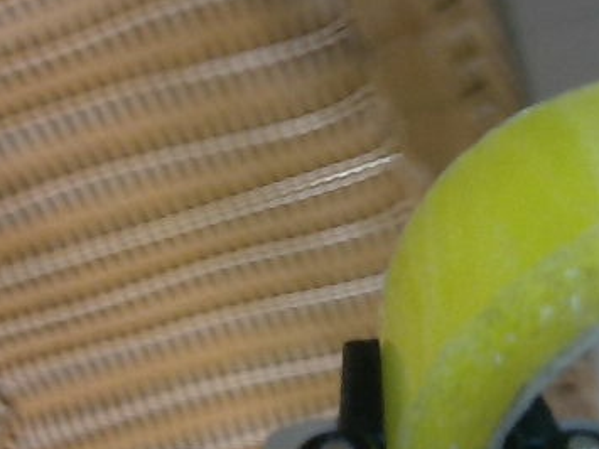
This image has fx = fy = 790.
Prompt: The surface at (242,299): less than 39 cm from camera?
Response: Yes.

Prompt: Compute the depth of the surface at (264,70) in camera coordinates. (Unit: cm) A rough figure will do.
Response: 25

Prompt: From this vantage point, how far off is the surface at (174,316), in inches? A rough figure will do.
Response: 11

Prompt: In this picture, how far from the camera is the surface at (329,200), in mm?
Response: 266

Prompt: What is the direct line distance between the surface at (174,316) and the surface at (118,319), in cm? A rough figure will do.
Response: 2

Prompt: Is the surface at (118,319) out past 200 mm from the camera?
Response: Yes.

